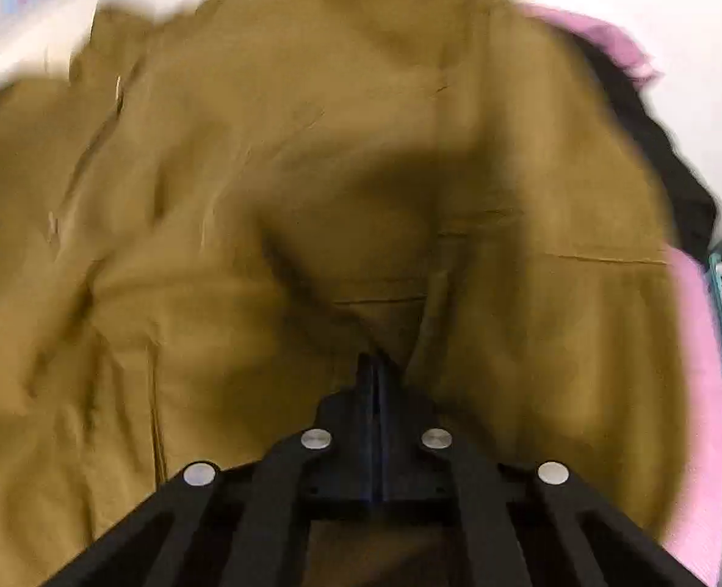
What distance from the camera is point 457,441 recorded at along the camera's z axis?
0.253 feet

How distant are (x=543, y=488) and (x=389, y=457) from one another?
3.3 cm

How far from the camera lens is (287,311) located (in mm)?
135

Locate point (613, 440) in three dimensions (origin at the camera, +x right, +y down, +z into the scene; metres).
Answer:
(0.070, 0.042, 0.083)

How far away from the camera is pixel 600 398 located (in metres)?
0.089

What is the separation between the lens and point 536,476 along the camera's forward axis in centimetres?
6.6

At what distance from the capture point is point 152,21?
24.6 centimetres

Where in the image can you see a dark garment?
(657, 146)

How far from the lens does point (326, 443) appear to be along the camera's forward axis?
7.8 centimetres

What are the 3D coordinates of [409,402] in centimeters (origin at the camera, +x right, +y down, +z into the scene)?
(1.2, 2.8, 9.4)

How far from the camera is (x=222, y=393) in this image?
0.420 feet

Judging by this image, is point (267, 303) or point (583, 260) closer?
point (583, 260)

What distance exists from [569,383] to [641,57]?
1.025 ft

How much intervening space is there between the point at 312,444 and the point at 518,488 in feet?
0.148

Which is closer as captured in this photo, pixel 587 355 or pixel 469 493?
pixel 469 493

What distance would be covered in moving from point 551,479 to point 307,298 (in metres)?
0.098

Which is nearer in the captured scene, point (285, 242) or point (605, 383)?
point (605, 383)

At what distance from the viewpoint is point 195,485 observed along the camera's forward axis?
0.064 meters
